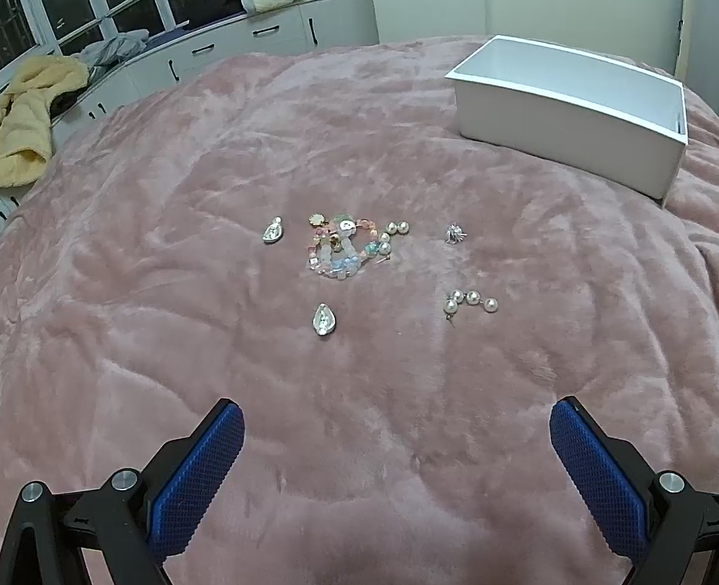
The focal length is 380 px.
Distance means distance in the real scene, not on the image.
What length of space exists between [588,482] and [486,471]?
0.587 ft

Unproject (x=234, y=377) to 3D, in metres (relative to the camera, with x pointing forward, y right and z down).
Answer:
(0.304, -0.107, 0.071)

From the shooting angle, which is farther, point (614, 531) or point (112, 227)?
point (112, 227)

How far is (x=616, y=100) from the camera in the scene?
1.295 ft

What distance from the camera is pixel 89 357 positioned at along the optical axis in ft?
1.086

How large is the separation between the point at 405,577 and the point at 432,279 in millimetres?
246

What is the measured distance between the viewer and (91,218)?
0.444 meters

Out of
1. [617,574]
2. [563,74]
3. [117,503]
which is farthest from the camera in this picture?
[563,74]

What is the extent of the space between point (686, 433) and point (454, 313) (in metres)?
0.226

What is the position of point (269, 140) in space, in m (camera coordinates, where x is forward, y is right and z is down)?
(0.507, -0.132, -0.218)

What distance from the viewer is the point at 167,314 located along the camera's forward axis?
0.348 m

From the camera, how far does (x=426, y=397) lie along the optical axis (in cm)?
27.5

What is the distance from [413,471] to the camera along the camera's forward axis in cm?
24.8

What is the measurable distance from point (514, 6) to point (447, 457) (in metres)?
1.454

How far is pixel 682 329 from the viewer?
0.239m

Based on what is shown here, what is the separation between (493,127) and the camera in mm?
419

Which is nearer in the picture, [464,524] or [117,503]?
[117,503]

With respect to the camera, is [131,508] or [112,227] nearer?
[131,508]

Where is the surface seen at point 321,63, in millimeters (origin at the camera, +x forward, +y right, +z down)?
(700, -91, -487)

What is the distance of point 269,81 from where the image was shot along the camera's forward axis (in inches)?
27.01

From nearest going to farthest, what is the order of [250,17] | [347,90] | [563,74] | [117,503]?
[117,503], [563,74], [347,90], [250,17]

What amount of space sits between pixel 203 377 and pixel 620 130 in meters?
0.475

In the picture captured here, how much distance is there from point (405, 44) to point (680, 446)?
2.806ft
